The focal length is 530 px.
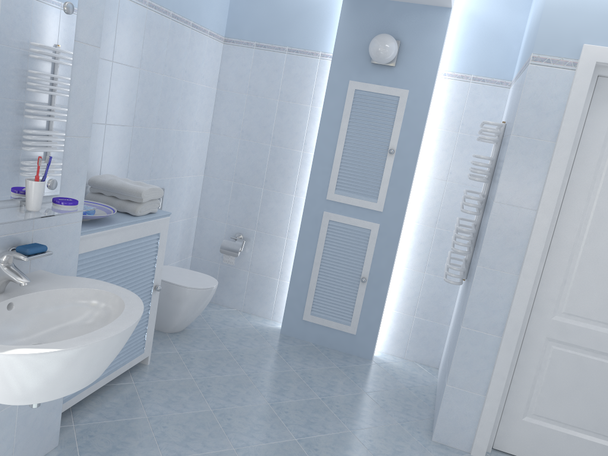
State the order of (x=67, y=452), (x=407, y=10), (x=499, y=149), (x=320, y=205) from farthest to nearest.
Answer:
(x=320, y=205), (x=407, y=10), (x=499, y=149), (x=67, y=452)

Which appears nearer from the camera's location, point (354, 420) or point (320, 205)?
point (354, 420)

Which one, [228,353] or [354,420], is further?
[228,353]

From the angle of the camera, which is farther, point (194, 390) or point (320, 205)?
point (320, 205)

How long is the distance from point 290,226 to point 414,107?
49.5 inches

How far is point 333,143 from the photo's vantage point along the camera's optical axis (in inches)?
142

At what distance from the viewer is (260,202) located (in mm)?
4029

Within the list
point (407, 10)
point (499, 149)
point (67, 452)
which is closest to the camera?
point (67, 452)

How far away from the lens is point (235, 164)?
4.04 meters

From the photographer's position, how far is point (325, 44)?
3.73m

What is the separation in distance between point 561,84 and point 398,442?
1965 mm

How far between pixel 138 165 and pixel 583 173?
2.49 m

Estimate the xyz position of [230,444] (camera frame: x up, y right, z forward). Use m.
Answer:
(-1.03, -0.35, 2.50)

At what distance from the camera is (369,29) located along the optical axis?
344cm

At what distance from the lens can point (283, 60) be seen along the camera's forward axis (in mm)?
3828

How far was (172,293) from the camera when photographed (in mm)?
3430

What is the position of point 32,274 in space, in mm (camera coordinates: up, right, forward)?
(-165, -958, 1861)

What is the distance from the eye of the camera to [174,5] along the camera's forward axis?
127 inches

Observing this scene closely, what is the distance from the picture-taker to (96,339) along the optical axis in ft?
4.85

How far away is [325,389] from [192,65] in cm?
230

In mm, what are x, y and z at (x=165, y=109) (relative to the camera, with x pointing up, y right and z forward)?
(763, -893, 3392)

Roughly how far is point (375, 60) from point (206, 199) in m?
1.70

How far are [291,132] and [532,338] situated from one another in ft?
7.01
